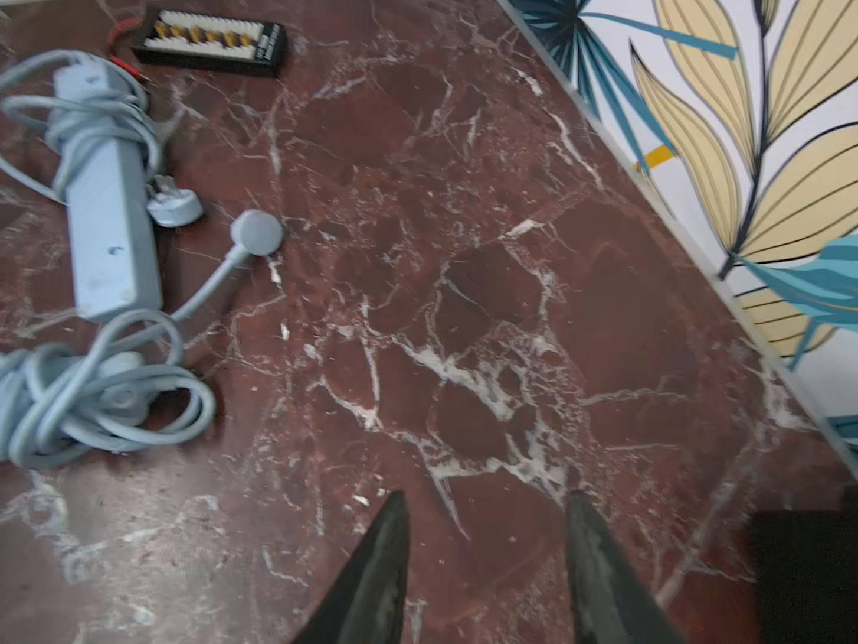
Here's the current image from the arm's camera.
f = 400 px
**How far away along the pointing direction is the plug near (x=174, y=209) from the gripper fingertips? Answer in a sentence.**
Moving straight along its axis, the tool tip reaches the level of the plug near (x=174, y=209) after 0.268 m.

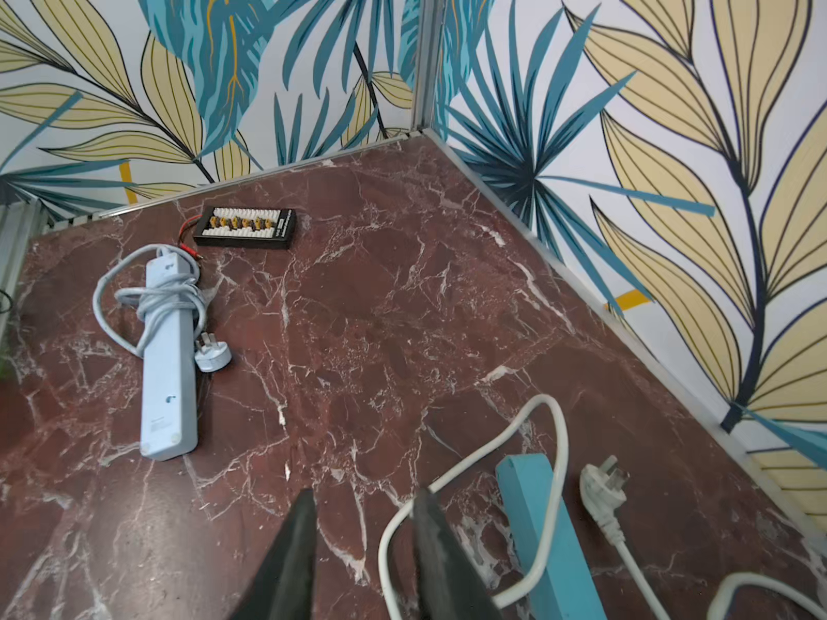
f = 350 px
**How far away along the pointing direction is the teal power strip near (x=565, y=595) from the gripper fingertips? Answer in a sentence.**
Moving straight along its axis, the tool tip reaches the level of the teal power strip near (x=565, y=595) after 0.073 m.

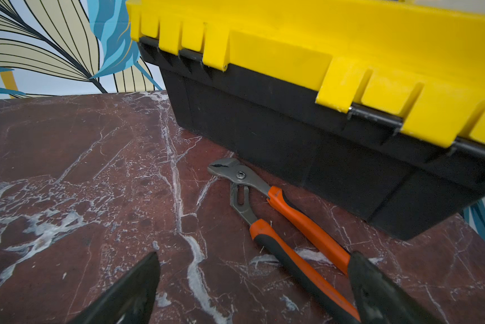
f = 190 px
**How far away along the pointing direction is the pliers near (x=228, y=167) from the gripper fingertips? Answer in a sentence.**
Moving straight along its axis, the tool tip reaches the level of the pliers near (x=228, y=167) after 0.146 m.

